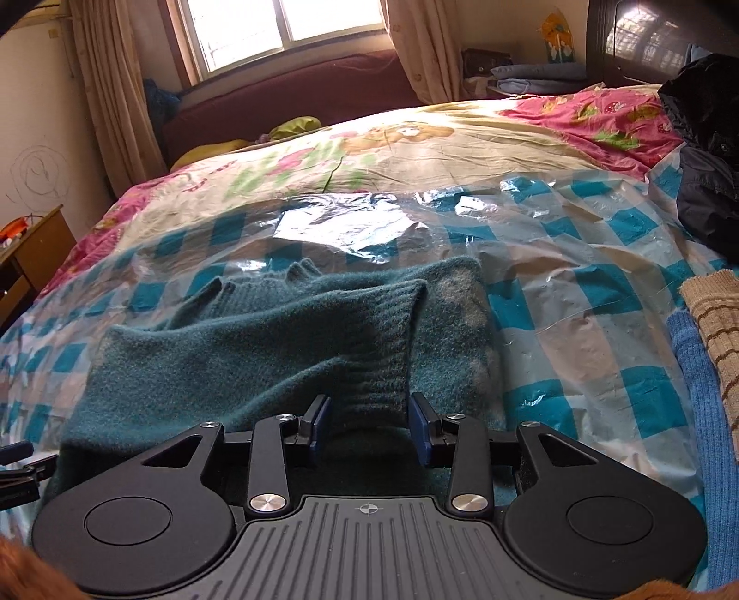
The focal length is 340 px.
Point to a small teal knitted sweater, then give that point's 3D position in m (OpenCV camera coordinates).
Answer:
[259, 342], at (-0.086, 0.018, 0.257)

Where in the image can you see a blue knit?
(707, 439)

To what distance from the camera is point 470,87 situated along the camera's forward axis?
4.889ft

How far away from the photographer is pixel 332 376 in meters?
0.21

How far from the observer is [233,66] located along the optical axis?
1742 millimetres

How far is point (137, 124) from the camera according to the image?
5.250ft

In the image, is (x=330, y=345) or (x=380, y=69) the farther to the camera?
(x=380, y=69)

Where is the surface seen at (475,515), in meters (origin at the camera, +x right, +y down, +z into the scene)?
(0.019, 0.036, 0.053)

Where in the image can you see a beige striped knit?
(716, 323)

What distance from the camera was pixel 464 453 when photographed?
77mm

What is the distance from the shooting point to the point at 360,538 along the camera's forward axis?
46 millimetres

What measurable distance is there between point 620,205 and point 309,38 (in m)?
2.23

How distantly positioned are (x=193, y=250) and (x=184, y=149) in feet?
6.43

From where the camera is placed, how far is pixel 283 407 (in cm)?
19.5

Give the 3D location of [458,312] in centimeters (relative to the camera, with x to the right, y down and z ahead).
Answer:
(6.5, -0.4, 24.7)

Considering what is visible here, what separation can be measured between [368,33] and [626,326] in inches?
86.60

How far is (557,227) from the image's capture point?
0.33 meters

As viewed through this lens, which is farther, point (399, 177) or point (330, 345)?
point (399, 177)

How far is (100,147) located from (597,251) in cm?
269.4

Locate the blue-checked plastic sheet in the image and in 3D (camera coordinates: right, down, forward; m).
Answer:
(578, 286), at (0.184, -0.028, 0.266)

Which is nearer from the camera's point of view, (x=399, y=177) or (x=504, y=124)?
(x=399, y=177)
